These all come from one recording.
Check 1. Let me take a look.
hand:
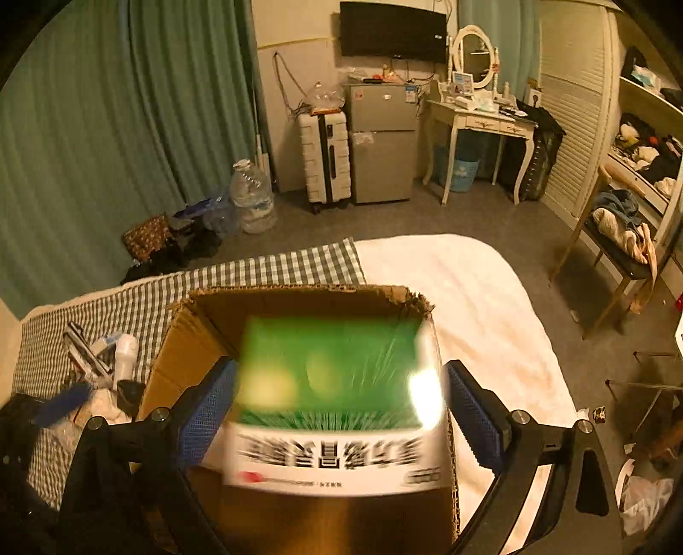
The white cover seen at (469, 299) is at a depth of 0.4 metres.
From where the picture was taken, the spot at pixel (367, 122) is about 1.3 metres away.
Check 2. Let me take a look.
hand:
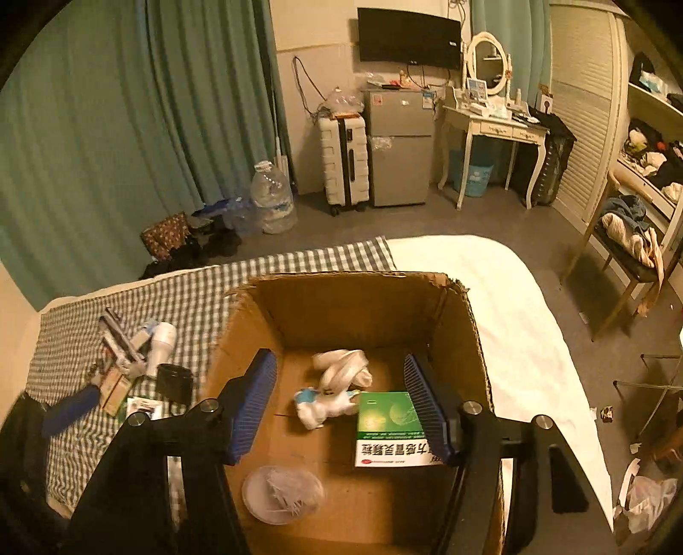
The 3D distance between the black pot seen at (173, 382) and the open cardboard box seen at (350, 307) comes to 0.3 metres.
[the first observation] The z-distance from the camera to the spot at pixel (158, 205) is 1.6 metres.
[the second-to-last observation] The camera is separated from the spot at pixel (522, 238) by 1.4 metres.
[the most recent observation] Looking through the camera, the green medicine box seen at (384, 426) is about 0.2 metres away.
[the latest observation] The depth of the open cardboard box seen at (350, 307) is 0.3 metres.
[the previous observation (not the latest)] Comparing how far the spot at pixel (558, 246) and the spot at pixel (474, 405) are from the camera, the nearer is the spot at pixel (474, 405).
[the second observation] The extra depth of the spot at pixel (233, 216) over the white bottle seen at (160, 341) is 1.2 metres.
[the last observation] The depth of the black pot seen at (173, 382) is 0.3 metres.
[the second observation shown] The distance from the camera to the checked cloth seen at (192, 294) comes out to 0.5 metres.
